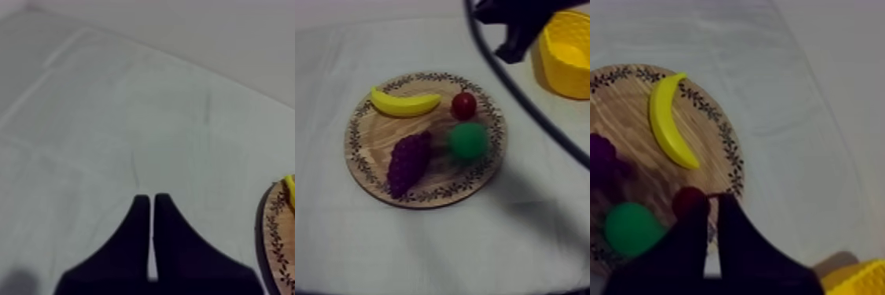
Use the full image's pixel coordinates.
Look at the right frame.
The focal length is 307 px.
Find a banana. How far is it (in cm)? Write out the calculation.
Pixel: (668, 121)
Opposite edges: (664, 77), (677, 164)
Apparent size = √((677 - 664)² + (164 - 77)²) = 88 px
Real size ≈ 12.5 cm
Depth = focal length · real size / apparent size = 307 · 12.5 / 88 = 43.6 cm
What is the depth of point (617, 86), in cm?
41.9
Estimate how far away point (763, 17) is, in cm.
58.5
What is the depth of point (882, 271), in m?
0.415
